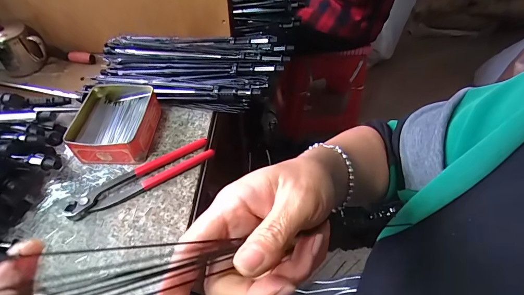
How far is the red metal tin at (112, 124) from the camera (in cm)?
43.9
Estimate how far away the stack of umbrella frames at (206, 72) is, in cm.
51.6
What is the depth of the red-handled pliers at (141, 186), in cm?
39.9
